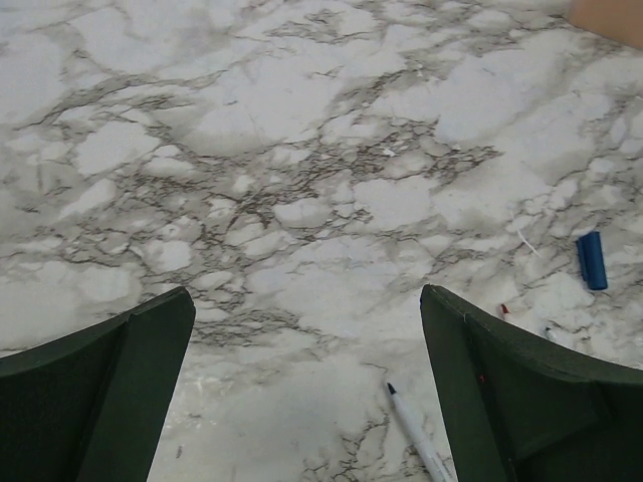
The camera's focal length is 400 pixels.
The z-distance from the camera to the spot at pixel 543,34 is 361 millimetres.
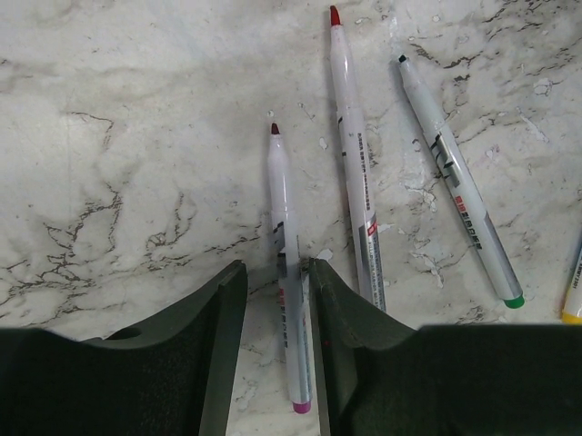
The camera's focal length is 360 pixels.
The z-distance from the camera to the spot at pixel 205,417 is 81 millimetres.
